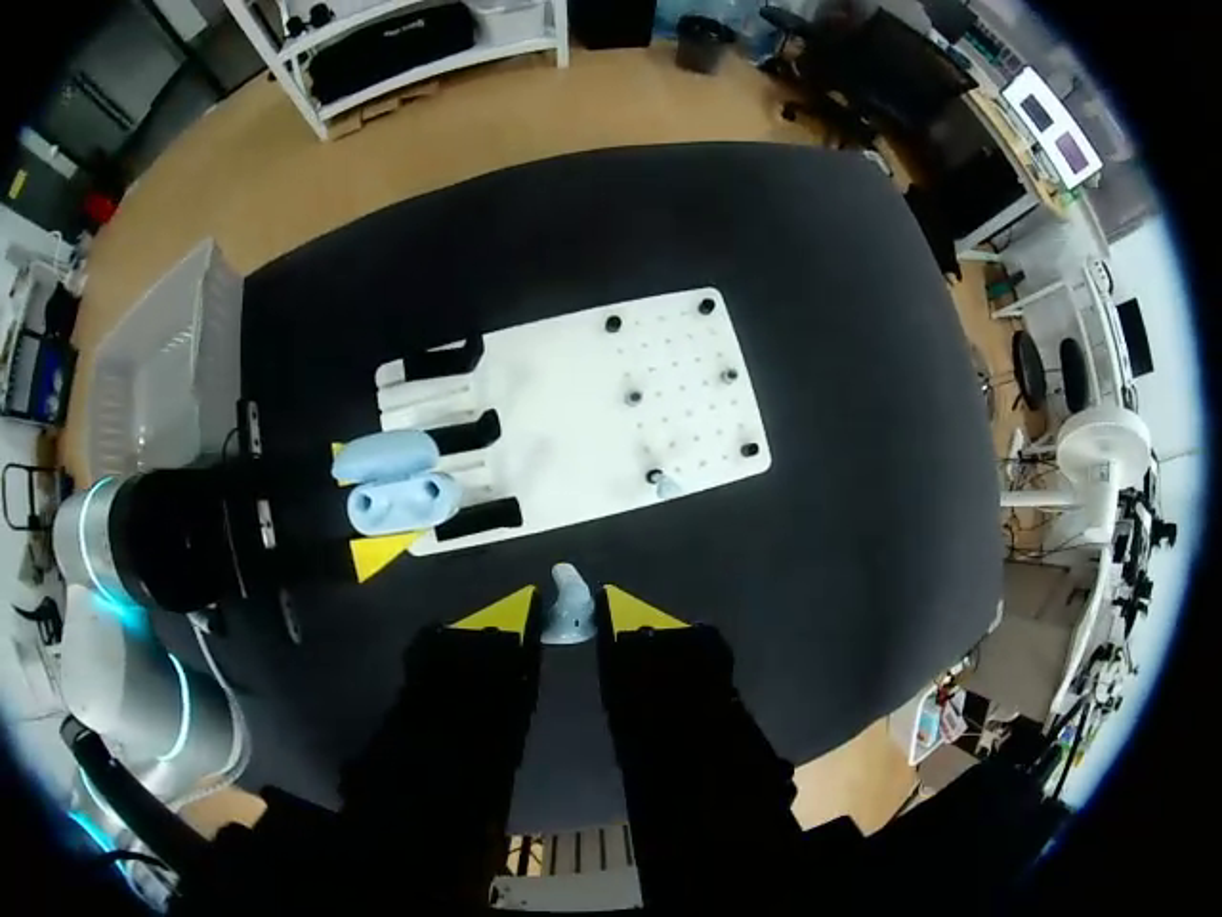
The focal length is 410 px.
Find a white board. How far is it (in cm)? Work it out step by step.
Location: (575, 453)
Edge pixels: (547, 319), (594, 518)
Size in pixels = √((594 − 547)² + (518 − 319)²) = 204 px
True size ≈ 15.9 cm
Distance from the camera = focal length × true size ÷ size in pixels = 410 × 15.9 ÷ 204 = 32.0 cm
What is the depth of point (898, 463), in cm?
31.1
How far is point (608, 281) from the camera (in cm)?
31.9
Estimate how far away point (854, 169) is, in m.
0.345
